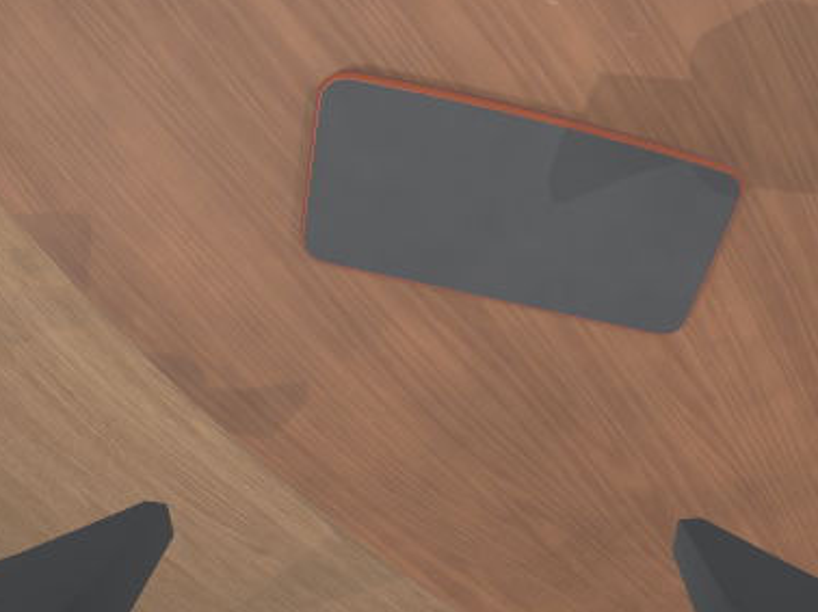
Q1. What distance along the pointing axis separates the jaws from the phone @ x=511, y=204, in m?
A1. 0.116 m

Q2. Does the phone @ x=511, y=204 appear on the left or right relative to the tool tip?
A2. right

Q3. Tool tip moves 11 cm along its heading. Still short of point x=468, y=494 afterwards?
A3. yes

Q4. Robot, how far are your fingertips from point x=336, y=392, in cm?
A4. 16.6 cm

